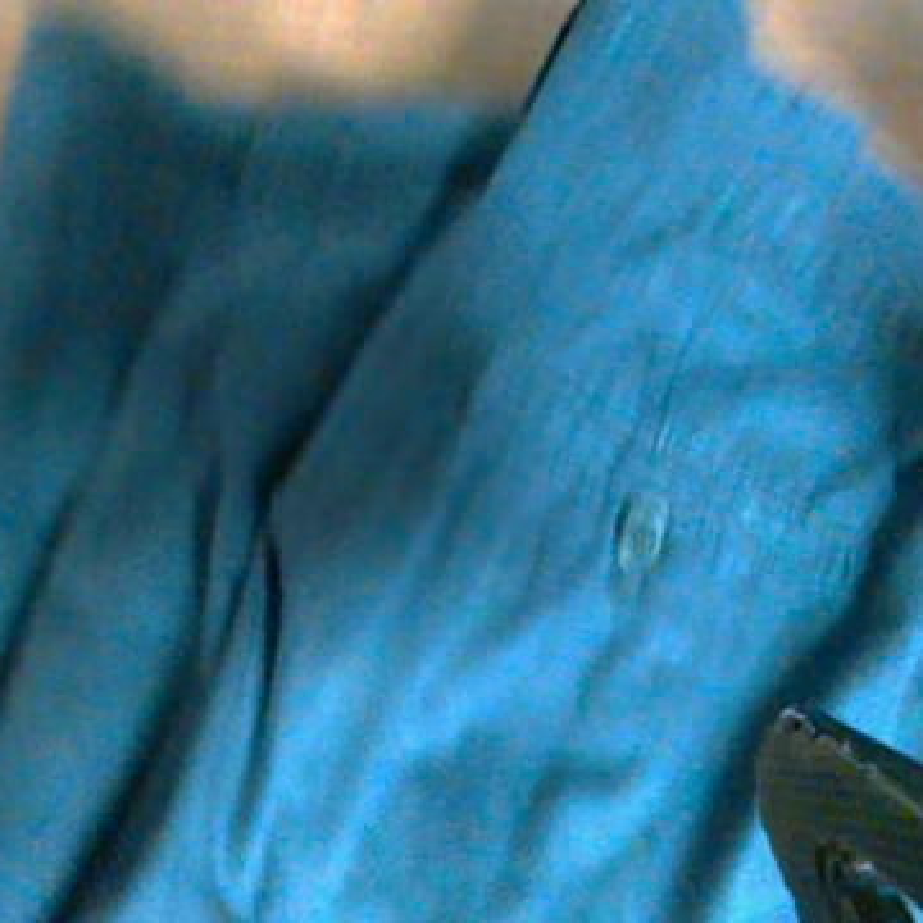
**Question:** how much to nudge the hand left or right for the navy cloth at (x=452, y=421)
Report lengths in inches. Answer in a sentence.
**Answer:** The left/right gap between the gripper fingers and the navy cloth at (x=452, y=421) measures 0.9 in to the right.

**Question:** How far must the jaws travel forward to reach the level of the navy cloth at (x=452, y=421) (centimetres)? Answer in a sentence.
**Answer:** Measured along the approach axis, the fingertips are short of the navy cloth at (x=452, y=421) by 13.4 cm.

